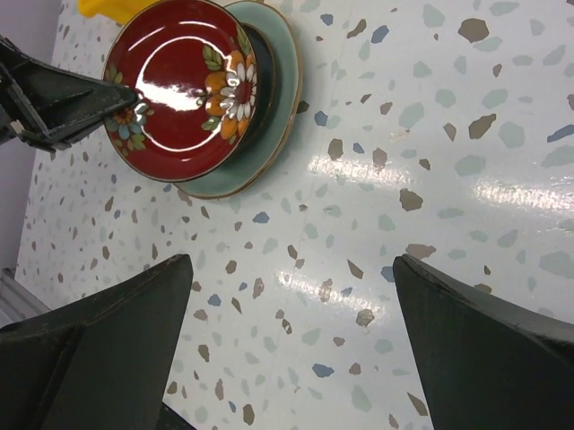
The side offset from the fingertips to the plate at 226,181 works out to 2.5in left.
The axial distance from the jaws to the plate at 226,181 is 6.4in.
